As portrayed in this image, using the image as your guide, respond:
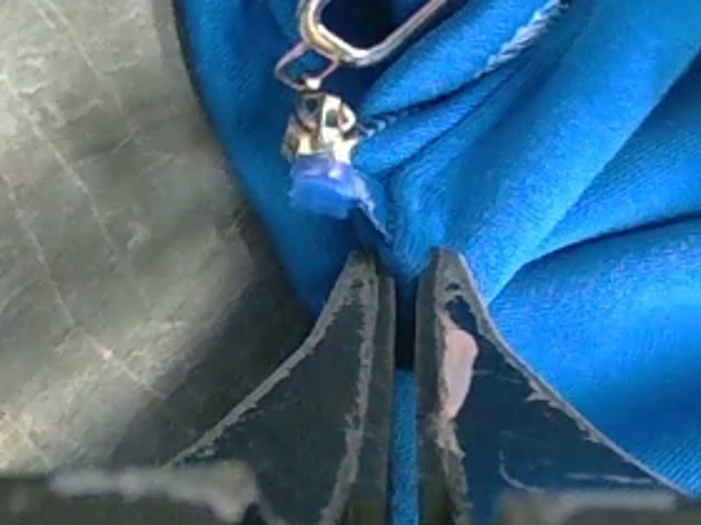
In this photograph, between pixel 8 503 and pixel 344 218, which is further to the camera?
pixel 344 218

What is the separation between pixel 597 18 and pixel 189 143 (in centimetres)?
6.5

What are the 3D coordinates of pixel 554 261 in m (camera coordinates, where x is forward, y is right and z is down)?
(0.176, 0.033, 0.000)

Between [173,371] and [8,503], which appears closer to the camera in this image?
[8,503]

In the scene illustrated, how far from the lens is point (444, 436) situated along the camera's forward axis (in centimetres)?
8.8

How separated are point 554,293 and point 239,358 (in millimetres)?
51

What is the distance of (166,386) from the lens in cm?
16.8

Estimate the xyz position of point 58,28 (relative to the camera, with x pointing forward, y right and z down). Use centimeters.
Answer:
(14.8, -4.0, -3.2)

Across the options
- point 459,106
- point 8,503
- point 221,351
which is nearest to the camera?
point 8,503

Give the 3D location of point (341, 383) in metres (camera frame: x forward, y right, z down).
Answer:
(0.101, -0.001, 0.011)

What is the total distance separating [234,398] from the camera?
177 mm

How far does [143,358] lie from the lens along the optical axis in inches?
6.52

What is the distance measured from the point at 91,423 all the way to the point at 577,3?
9.5cm

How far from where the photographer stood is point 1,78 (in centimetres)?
14.4

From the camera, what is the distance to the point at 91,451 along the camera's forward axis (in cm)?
16.2

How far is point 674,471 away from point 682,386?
0.060 feet

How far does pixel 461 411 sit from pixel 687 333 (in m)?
0.108

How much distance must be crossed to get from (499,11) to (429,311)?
0.156 feet

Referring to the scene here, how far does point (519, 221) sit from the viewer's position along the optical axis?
15.3 cm

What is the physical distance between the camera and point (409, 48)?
14.7 centimetres

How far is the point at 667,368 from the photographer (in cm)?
18.7

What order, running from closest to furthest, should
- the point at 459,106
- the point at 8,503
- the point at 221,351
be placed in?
the point at 8,503, the point at 459,106, the point at 221,351
